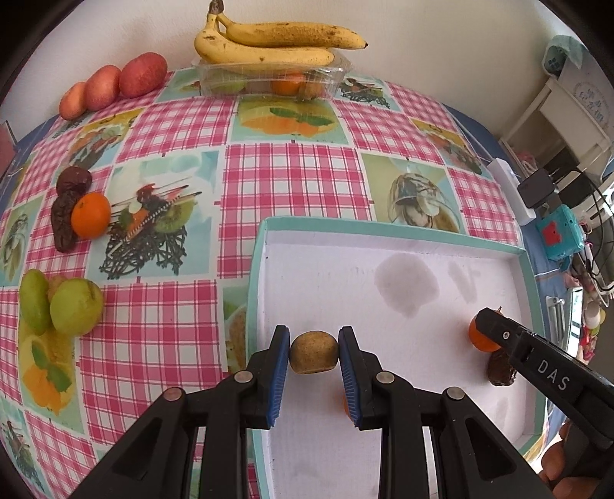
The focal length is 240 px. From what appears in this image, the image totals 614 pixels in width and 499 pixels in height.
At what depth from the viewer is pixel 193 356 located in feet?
0.42

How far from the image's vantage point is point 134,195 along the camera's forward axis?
15.4 cm

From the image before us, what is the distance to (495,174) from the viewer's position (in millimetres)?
278

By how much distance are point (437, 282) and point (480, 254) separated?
7.3 centimetres

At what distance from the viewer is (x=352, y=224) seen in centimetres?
15.1

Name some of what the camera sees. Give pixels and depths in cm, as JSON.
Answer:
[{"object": "tray", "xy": [388, 227], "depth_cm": 15.5}, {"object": "kiwi", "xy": [314, 352], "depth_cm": 11.1}, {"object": "counter", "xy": [291, 172], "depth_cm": 18.7}]

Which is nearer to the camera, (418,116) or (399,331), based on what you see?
(399,331)

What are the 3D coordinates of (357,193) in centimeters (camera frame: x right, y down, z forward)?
(4.0, -6.7, 19.5)

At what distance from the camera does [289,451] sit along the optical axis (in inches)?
4.53

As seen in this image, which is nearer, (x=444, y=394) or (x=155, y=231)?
(x=444, y=394)

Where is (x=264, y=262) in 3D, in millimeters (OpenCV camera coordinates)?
(-31, -5, 154)

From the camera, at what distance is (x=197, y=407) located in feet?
0.21

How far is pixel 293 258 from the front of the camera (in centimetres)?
16.0

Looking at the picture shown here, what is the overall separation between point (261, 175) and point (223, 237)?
0.06 metres

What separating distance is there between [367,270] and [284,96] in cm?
23.7

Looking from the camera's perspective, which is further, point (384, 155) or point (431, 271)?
point (384, 155)

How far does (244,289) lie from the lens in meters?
0.15

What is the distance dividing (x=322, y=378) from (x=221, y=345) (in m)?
0.07
